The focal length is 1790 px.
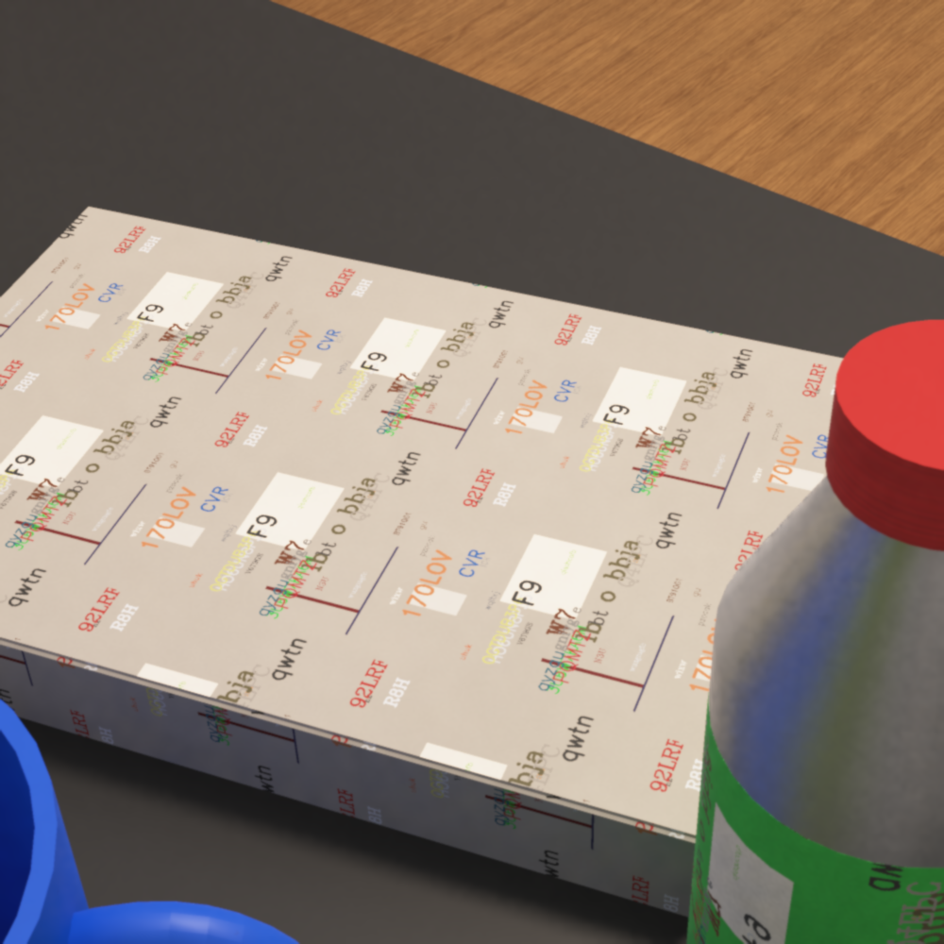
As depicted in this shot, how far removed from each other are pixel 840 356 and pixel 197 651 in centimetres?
19.6

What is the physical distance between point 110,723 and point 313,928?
64mm

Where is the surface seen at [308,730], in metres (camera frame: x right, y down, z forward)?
(-0.032, 0.050, 0.348)

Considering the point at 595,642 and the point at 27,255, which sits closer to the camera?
the point at 595,642

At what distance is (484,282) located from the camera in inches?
19.57

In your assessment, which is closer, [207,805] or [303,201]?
[207,805]

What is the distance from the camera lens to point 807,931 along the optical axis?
0.26 m

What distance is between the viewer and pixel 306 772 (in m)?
0.36

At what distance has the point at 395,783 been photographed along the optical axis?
13.70 inches

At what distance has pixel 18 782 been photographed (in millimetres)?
264

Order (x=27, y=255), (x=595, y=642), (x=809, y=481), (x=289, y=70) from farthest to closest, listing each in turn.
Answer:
(x=289, y=70) → (x=27, y=255) → (x=809, y=481) → (x=595, y=642)

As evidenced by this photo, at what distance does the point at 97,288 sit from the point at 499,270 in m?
0.11

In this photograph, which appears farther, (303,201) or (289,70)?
(289,70)

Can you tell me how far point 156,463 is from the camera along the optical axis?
0.41m

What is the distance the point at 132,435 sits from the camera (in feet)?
1.36

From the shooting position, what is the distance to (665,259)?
0.50 metres

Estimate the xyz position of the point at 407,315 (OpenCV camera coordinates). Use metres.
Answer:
(-0.016, -0.039, 0.446)

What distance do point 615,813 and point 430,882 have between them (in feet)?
0.14

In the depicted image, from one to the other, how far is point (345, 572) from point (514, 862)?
0.07m

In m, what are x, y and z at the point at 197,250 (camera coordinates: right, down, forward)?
(-0.072, -0.058, 0.470)

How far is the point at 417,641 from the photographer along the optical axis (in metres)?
0.36

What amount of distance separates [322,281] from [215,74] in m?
0.16

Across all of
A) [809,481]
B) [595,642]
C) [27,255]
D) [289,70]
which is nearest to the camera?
[595,642]
